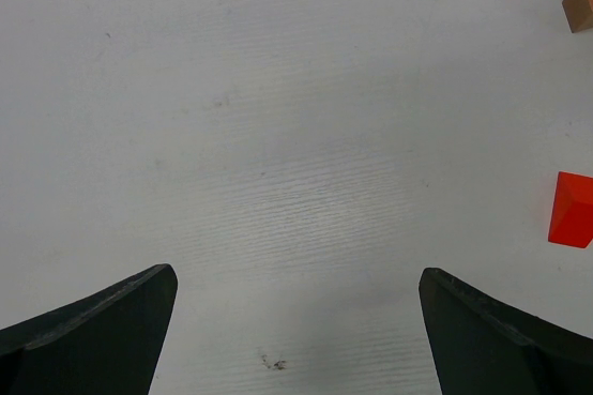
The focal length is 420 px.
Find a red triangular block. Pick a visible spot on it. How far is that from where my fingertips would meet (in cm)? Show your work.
Where the fingertips would meet: at (296, 276), depth ≈ 14.9 cm
Red triangular block: at (579, 211), depth ≈ 25.6 cm
Ahead = object depth − fingertip depth = 25.6 − 14.9 = 10.7 cm
Right of the fingertips ≈ 17.1 cm
Down from the fingertips ≈ -2.7 cm
Total distance = √(ahead² + right² + down²) = √(10.7² + 17.1² + (-2.7)²) = 20.4 cm
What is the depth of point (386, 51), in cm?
29.2
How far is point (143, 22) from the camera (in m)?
0.30
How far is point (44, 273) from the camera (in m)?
0.29
